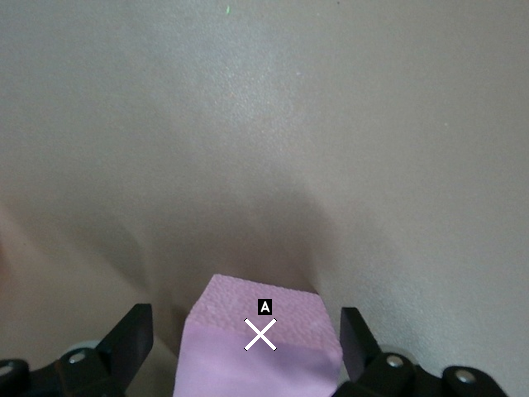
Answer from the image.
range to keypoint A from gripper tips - 48 mm
